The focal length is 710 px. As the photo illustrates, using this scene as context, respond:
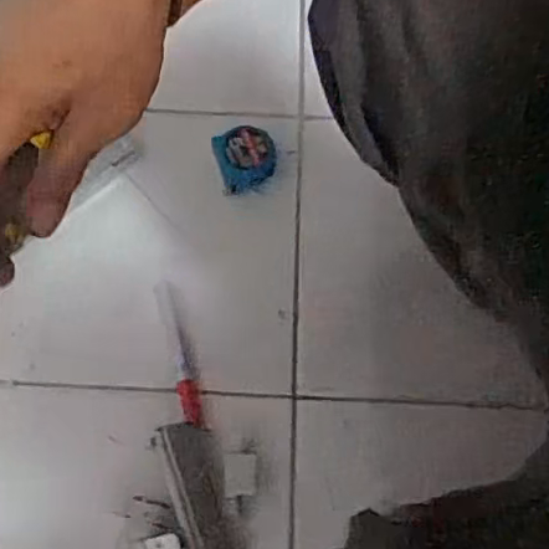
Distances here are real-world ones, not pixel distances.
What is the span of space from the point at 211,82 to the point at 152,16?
481 millimetres

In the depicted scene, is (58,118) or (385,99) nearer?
(58,118)

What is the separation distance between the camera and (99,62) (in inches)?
10.50

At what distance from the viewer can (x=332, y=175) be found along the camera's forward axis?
748 millimetres

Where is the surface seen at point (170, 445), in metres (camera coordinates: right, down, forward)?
(-0.091, 0.150, 0.620)

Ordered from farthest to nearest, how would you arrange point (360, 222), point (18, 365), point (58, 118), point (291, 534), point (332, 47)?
point (360, 222) → point (18, 365) → point (291, 534) → point (332, 47) → point (58, 118)

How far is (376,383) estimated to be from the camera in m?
0.686

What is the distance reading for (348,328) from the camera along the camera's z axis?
0.706 metres

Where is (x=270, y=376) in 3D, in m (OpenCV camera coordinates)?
(-0.004, 0.098, 0.679)

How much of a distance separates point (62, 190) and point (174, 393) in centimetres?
39.8

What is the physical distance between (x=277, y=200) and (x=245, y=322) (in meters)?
0.131

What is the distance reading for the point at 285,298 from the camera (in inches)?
27.84

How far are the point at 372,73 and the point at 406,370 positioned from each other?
1.250ft

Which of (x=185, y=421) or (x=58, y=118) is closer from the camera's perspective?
(x=58, y=118)

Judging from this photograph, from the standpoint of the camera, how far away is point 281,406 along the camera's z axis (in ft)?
2.188

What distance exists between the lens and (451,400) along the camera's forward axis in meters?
0.677

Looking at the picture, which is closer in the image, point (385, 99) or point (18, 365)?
point (385, 99)

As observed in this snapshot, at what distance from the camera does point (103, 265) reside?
691 millimetres

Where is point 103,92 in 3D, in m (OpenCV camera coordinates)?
(-0.066, -0.070, 0.273)

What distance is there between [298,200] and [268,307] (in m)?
0.118

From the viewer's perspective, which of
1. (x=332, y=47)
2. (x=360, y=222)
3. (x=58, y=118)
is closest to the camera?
(x=58, y=118)

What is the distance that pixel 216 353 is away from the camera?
67.9cm

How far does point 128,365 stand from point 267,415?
0.140m
